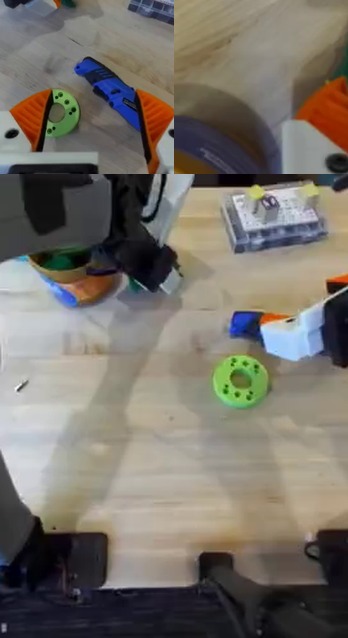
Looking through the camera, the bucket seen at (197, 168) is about 15 centimetres away.
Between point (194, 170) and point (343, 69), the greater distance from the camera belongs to point (343, 69).
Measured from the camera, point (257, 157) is 22 centimetres away.
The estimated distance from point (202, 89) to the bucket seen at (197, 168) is 9 centimetres.
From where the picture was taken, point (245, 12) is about 22 centimetres away.
